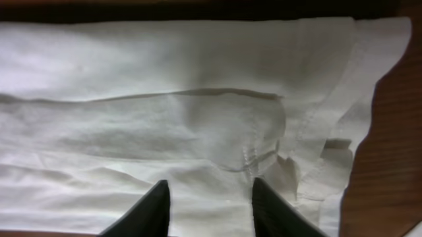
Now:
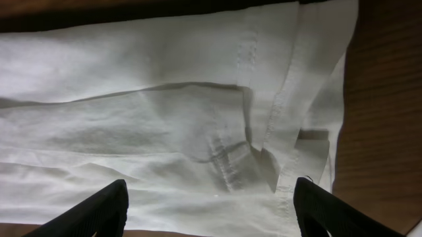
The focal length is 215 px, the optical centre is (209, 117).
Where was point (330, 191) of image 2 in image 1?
[342, 196]
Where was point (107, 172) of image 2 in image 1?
[118, 176]
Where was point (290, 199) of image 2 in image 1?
[303, 205]
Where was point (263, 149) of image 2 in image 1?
[288, 158]
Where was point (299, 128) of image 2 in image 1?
[326, 138]
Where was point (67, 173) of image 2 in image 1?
[70, 177]
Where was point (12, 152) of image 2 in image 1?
[12, 154]
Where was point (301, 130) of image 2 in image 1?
[326, 140]
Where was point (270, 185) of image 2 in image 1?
[294, 193]
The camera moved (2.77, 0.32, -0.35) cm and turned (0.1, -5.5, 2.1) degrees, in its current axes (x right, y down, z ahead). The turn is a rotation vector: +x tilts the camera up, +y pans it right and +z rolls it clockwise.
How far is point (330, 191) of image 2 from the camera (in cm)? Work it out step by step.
In image 1: (342, 196)
Lens distortion: small
With the camera's turn undone = (342, 196) rotated by (-0.1, 5.5, -2.1) degrees = (376, 196)
Disparity in x = 376 - 330 = 46 px
Pixels from centre = 376 - 209 = 167 px
Depth = (focal length * move right - pixels from centre * move ahead) / disparity = (215 * 2.77 - 167 * (-0.35)) / 46 = (595.55 - (-58.45)) / 46 = 654 / 46 = 14.2 cm
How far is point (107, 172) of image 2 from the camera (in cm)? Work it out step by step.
In image 1: (118, 176)
Lens distortion: small
With the camera's turn undone = (118, 176) rotated by (-0.1, 5.5, -2.1) degrees = (144, 177)
Disparity in x = 144 - 107 = 37 px
Pixels from centre = 144 - 209 = -65 px
Depth = (focal length * move right - pixels from centre * move ahead) / disparity = (215 * 2.77 - (-65) * (-0.35)) / 37 = (595.55 - 22.75) / 37 = 572.8 / 37 = 15.5 cm
